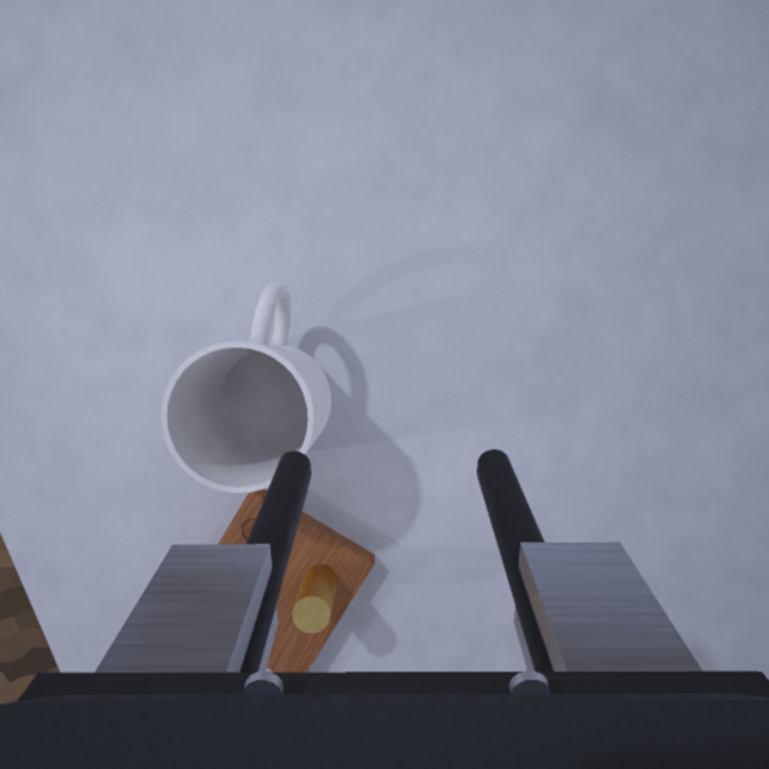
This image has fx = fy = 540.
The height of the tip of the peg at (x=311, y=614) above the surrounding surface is 4.8 centimeters.
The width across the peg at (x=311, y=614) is 2.3 centimeters.
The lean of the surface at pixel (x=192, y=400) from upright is 0 degrees.
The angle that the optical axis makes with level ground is 86 degrees.
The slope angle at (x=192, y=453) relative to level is 90 degrees.
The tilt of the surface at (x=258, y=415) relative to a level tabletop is 0 degrees.
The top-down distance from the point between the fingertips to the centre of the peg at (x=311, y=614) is 13.1 centimeters.
